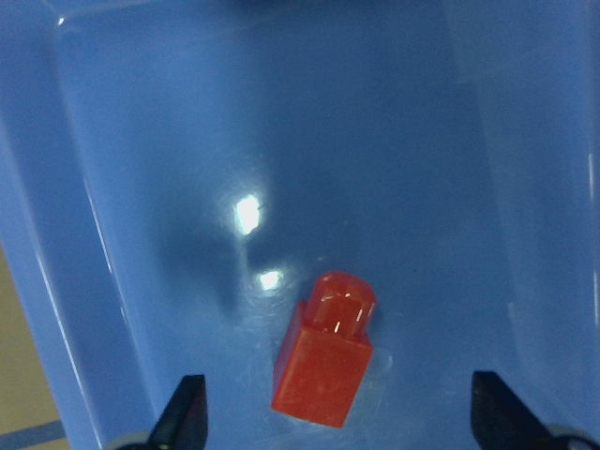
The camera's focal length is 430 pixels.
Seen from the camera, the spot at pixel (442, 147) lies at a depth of 18.6 centimetres.
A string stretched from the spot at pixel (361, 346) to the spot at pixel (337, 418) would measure 3.2 centimetres.
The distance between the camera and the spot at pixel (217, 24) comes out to 17.2 centimetres.
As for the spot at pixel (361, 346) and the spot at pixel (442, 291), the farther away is the spot at pixel (442, 291).
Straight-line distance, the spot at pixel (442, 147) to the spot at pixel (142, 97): 12.7 centimetres.
